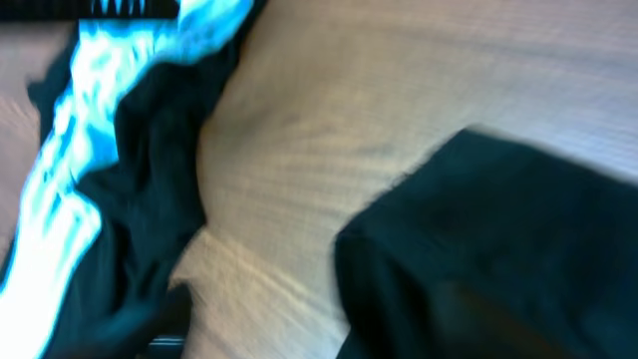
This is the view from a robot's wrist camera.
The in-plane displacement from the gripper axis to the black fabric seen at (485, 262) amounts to 10.1 centimeters to the right and 5.4 centimeters down.
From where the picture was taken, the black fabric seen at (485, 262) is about 19.1 centimeters away.
